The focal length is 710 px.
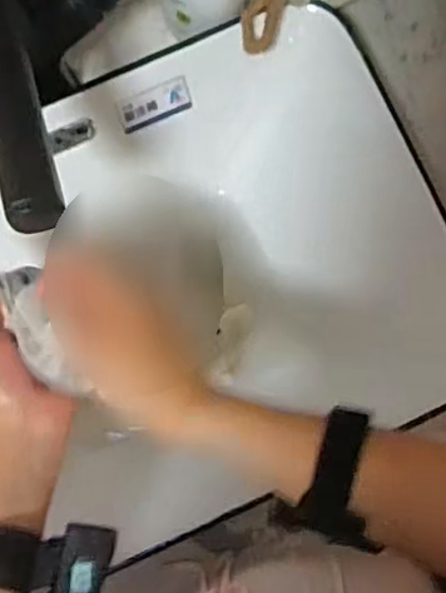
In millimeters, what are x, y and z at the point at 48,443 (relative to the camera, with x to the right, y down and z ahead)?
(-107, 91, 427)

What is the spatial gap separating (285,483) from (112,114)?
32.9 centimetres

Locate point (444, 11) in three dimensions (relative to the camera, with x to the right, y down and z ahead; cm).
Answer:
(17.4, -22.2, 58.0)

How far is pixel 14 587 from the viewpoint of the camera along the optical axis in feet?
1.247

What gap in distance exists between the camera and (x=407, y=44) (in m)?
0.598

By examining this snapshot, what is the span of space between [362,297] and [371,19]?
22.6 centimetres

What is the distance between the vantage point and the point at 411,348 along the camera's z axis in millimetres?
580

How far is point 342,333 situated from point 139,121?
0.242 meters

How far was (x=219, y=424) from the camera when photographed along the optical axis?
373mm

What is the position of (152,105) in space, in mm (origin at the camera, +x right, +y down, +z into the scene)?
(-54, -144, 558)

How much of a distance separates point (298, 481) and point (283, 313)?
11.16 inches

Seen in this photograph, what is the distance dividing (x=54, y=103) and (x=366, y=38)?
25.9 cm

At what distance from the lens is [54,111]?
0.544m

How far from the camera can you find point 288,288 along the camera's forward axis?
620 mm

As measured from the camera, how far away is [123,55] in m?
0.599

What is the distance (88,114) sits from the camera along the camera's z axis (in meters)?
0.551

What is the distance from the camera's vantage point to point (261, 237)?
620 mm

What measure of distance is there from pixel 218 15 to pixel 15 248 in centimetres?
24.6
